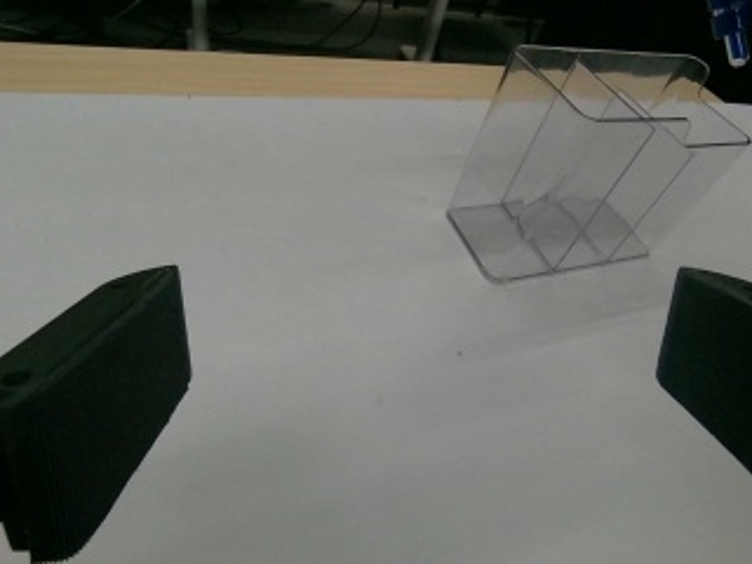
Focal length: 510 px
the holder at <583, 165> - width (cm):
13.3
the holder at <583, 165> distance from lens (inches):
8.7
